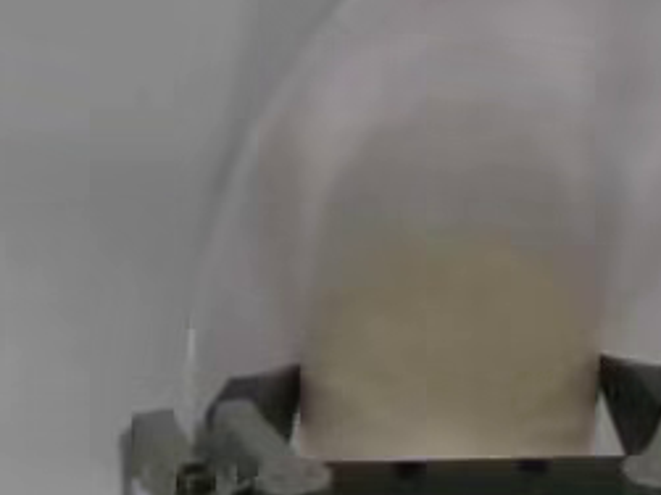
### depth of the spot at (264, 80)
Report lengths in mm.
261 mm.

### Say the depth of the spot at (551, 251). Report lengths in mm.
246 mm.

### Estimate the distance that separates the spot at (154, 201) and the spot at (556, 185). Report lengths in mm.
119 mm.

### Does the spot at (556, 185) sit beyond the 200 mm mark from the camera? (yes/no)
Yes.

